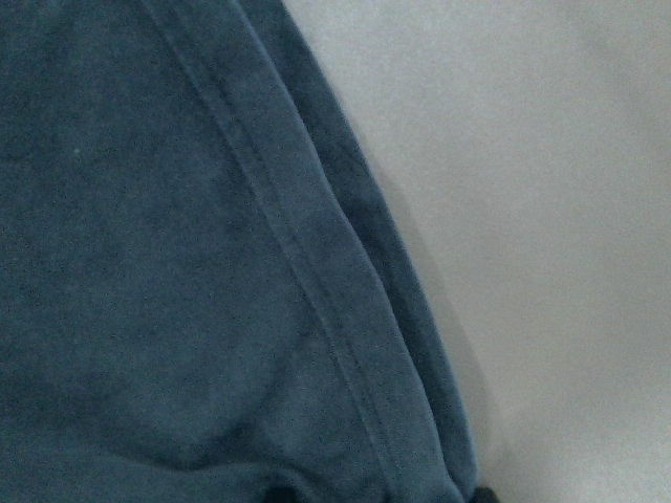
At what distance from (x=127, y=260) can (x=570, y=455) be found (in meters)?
0.139

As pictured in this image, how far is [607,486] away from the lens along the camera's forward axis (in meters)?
0.139

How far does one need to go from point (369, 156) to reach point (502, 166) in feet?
0.121

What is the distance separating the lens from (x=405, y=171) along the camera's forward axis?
0.445 feet

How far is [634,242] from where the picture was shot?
0.441ft

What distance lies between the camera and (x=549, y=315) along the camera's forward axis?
13.7 cm

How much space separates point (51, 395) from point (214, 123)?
9.0cm

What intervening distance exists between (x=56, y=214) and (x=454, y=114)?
11.5cm

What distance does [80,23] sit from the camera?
0.131m

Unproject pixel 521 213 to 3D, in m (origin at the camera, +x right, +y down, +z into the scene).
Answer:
(0.051, -0.010, 0.135)

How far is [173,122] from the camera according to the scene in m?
0.134

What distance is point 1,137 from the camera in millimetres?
135

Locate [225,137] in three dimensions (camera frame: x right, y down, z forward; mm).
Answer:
(-30, -31, 133)

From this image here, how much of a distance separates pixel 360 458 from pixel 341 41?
4.54 inches

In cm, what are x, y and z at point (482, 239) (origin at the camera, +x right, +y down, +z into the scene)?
(4.1, -0.3, 13.6)

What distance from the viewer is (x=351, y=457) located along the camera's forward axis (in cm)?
13.4

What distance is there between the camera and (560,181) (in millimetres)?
134

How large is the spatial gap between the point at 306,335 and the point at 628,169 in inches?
3.95
